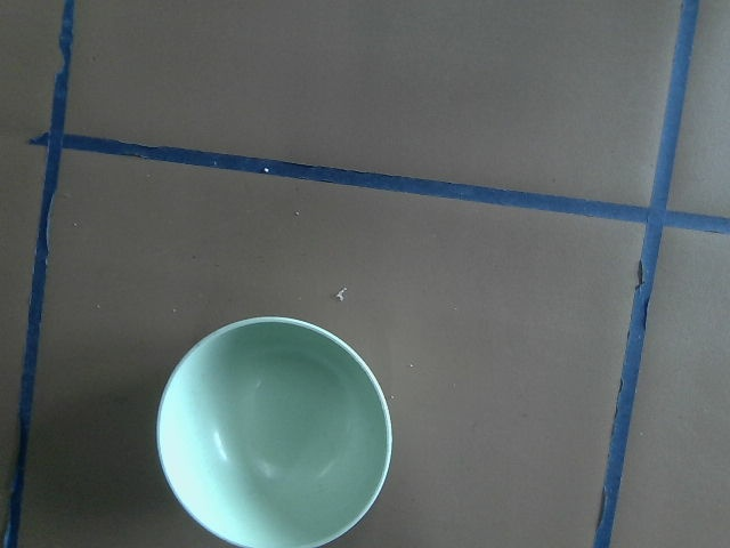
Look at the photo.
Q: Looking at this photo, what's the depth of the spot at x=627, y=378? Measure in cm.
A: 33.3 cm
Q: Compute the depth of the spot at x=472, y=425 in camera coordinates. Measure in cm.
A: 34.1 cm
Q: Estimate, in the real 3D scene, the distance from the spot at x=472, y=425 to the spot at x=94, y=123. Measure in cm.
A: 31.9 cm
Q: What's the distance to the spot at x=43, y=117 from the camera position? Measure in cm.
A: 35.3 cm
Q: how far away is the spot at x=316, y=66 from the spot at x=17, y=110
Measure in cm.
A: 20.5 cm
